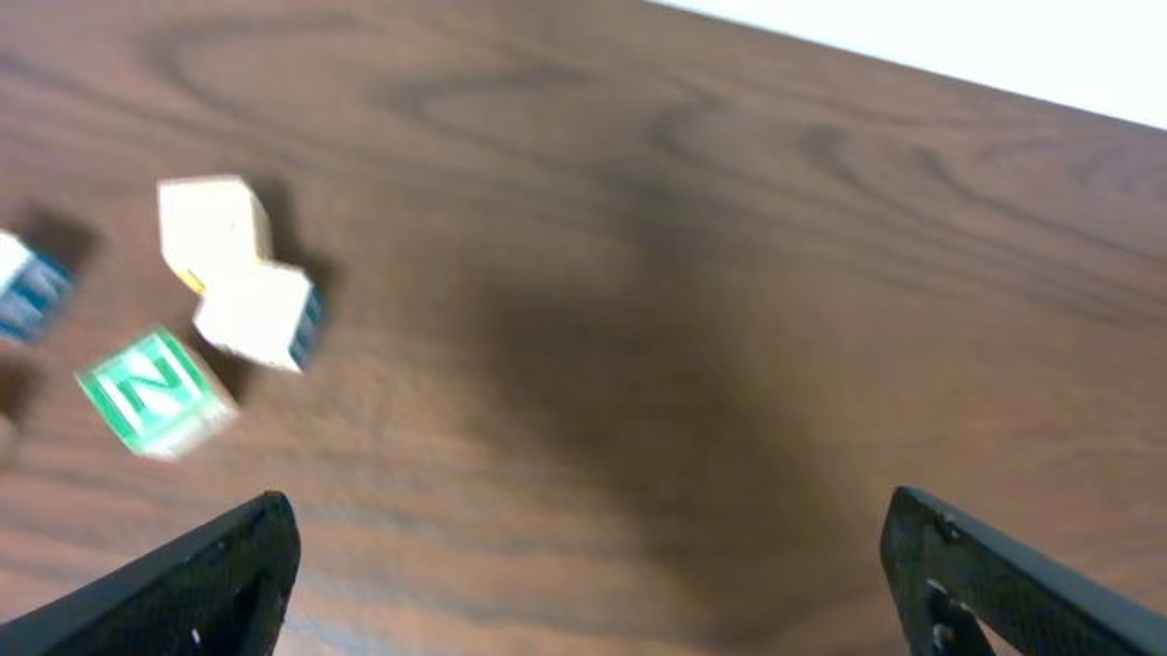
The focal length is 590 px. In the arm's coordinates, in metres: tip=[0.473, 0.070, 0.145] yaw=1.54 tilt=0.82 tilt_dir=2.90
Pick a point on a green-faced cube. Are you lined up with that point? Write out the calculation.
Green-faced cube: pixel (159, 398)
Spot straight below the gripper: (492, 547)
Error right in the image ≈ -0.117 m
Error up in the image ≈ 0.045 m
Image right, in the arm's axes = (cos(yaw), sin(yaw)) = (cos(1.54), sin(1.54)) = (0.031, 1.000)
Image up, in the arm's axes = (-sin(yaw), cos(yaw)) = (-1.000, 0.031)
Move = error right × image right + error up × image up = -0.117 × (0.031, 1.000) + 0.045 × (-1.000, 0.031) = (-0.049, -0.116) m
New position = tip + move = (0.473, 0.070) + (-0.049, -0.116) = (0.424, -0.046) m
Length of the move = √((-0.049)² + (-0.116)²) = 0.126 m
Lined up (within 0.02 m)? 0.126 ≥ 0.02, so no
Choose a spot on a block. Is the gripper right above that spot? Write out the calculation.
Block: pixel (212, 217)
Spot straight below the gripper: (492, 547)
Error right in the image ≈ -0.115 m
Error up in the image ≈ 0.115 m
Image right, in the arm's axes = (cos(yaw), sin(yaw)) = (cos(1.54), sin(1.54)) = (0.031, 1.000)
Image up, in the arm's axes = (-sin(yaw), cos(yaw)) = (-1.000, 0.031)
Move = error right × image right + error up × image up = -0.115 × (0.031, 1.000) + 0.115 × (-1.000, 0.031) = (-0.119, -0.111) m
New position = tip + move = (0.473, 0.070) + (-0.119, -0.111) = (0.354, -0.041) m
Length of the move = √((-0.119)² + (-0.111)²) = 0.163 m
Lined up (within 0.02 m)? 0.163 ≥ 0.02, so no
